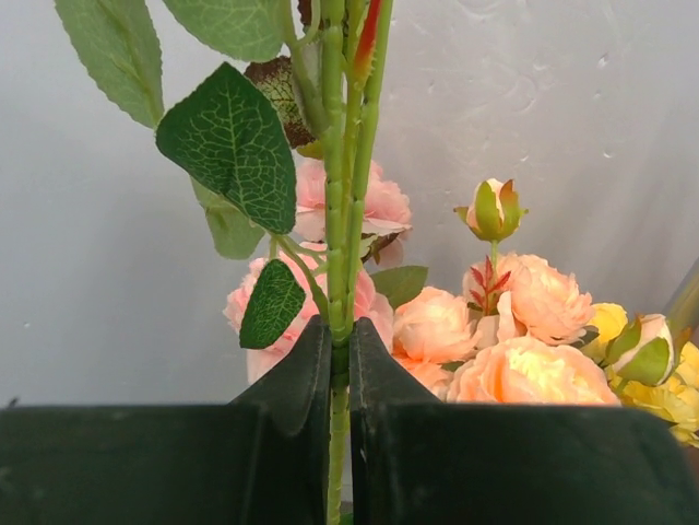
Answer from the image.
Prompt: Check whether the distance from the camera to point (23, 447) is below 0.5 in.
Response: no

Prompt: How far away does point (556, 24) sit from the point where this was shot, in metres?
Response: 0.28 m

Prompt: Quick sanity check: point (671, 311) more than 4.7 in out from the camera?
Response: yes

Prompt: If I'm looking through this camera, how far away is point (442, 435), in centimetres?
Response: 3 cm

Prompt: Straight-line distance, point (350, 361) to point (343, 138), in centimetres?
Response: 5 cm

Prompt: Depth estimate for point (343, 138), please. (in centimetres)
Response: 10 cm

